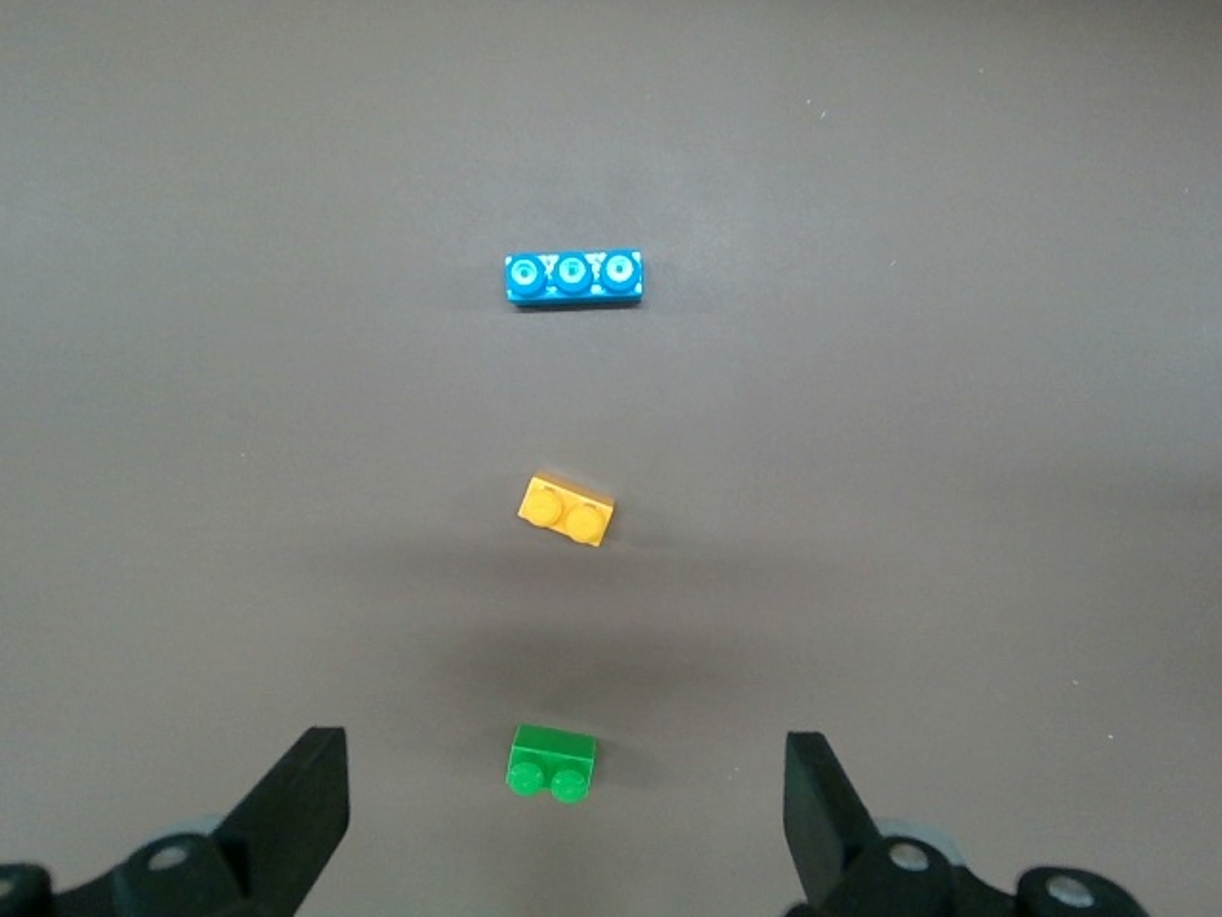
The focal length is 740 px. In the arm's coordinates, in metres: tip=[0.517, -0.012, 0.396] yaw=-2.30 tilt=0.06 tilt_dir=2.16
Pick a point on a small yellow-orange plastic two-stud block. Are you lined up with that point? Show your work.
Small yellow-orange plastic two-stud block: at (558, 505)
Spot straight below the gripper: (612, 470)
Offset right in the picture: about -0.037 m
Offset up in the picture: about -0.017 m
Picture right, in the arm's axes = (cos(yaw), sin(yaw)) = (cos(-2.30), sin(-2.30)) = (-0.666, -0.746)
Picture up, in the arm's axes = (-sin(yaw), cos(yaw)) = (0.746, -0.666)
Move = offset right * picture right + offset up * picture up = -0.037 * (-0.666, -0.746) + (-0.017) * (0.746, -0.666) = (0.012, 0.039) m
New position = tip + move = (0.517, -0.012) + (0.012, 0.039) = (0.529, 0.027) m
Distance to move = sqrt(0.012^2 + 0.039^2) = 0.041 m
Lined up (within 0.02 m)? 0.041 >= 0.02, so no
